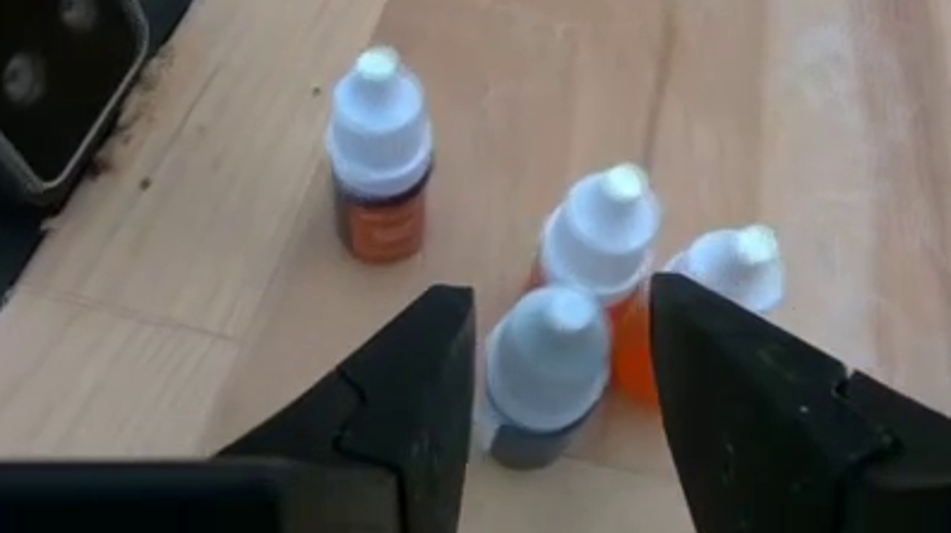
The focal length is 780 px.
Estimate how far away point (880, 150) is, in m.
0.179
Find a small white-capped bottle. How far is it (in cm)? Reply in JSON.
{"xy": [594, 260], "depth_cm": 11.5}
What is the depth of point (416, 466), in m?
0.066
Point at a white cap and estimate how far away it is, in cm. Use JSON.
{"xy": [380, 126], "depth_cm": 12.1}
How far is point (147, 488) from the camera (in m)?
0.036
